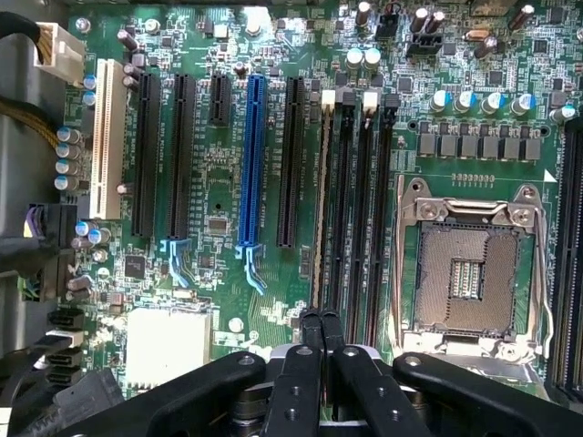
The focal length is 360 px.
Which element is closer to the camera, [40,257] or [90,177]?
[40,257]

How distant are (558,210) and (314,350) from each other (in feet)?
0.51

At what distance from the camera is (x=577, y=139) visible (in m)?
0.18

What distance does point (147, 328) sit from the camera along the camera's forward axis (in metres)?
0.20

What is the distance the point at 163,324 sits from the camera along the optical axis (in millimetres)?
195

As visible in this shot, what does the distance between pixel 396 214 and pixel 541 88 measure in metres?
0.10

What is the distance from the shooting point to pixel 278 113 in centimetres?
19.6

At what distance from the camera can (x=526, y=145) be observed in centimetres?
17.7

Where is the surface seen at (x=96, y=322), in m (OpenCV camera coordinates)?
(-0.114, 0.059, 0.209)

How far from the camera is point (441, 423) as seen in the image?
0.313 feet

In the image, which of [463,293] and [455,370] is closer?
[455,370]

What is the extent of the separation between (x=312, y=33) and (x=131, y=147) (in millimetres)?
120

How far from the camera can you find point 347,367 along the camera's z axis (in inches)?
4.03

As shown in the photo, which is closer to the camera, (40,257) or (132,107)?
(40,257)

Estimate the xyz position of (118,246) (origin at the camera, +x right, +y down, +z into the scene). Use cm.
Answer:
(-9.9, 1.4, 20.6)

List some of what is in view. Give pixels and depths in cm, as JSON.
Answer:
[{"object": "motherboard", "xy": [219, 191], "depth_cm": 20.0}, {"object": "ram", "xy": [320, 205], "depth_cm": 19.1}, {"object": "empty processor socket", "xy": [469, 272], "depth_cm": 18.6}]

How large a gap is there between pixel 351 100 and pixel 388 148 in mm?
33

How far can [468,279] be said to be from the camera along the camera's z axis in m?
0.19
